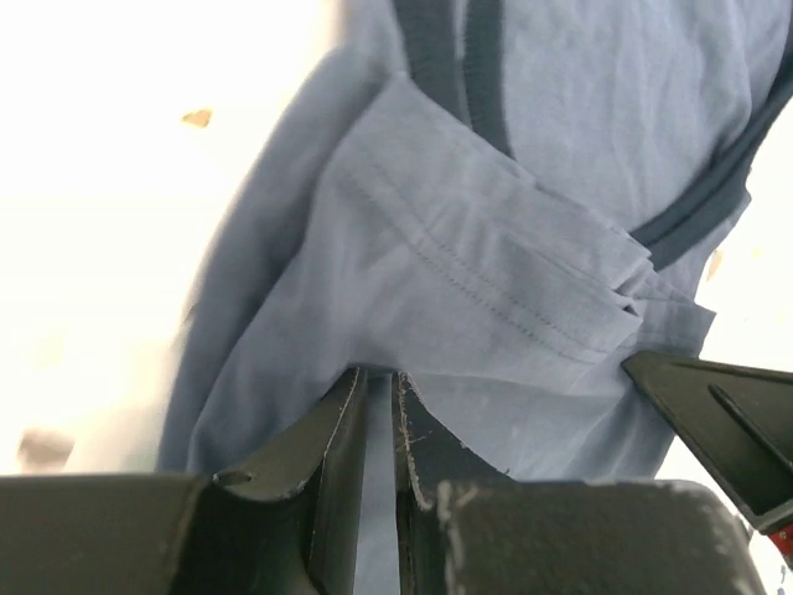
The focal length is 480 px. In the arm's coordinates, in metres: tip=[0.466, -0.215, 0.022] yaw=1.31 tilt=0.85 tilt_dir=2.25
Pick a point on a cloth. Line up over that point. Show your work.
Cloth: pixel (387, 242)
Spot straight below the gripper: (364, 373)
Offset right in the image ~ 0.003 m
Offset up in the image ~ 0.042 m
Image right, in the arm's axes = (cos(yaw), sin(yaw)) = (cos(1.31), sin(1.31)) = (0.258, 0.966)
Image up, in the arm's axes = (-sin(yaw), cos(yaw)) = (-0.966, 0.258)
Move = offset right * image right + offset up * image up = 0.003 * (0.258, 0.966) + 0.042 * (-0.966, 0.258) = (-0.040, 0.014) m
Target = tip + move = (0.466, -0.215) + (-0.040, 0.014) = (0.426, -0.201) m
Length of the move = sqrt((-0.040)**2 + 0.014**2) = 0.042 m
Lined up already (within 0.02 m)? 0.042 >= 0.02, so no
